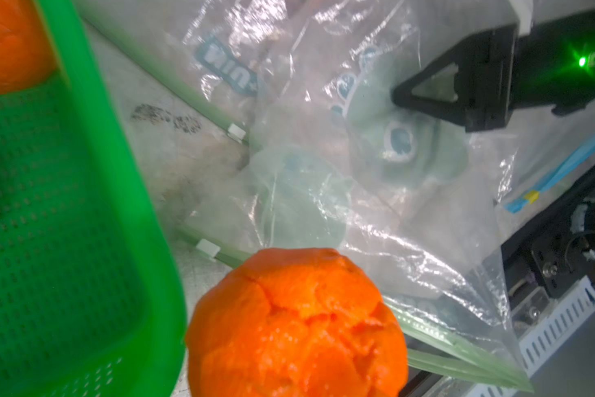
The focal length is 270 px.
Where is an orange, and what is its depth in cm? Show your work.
Pixel: (295, 362)
Edges: (188, 363), (407, 363)
Apparent size = 407 - 188 = 219 px
True size ≈ 5.5 cm
Depth = focal length * true size / apparent size = 270 * 5.5 / 219 = 6.8 cm
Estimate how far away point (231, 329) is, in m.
0.07
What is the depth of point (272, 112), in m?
0.26
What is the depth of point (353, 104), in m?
0.28
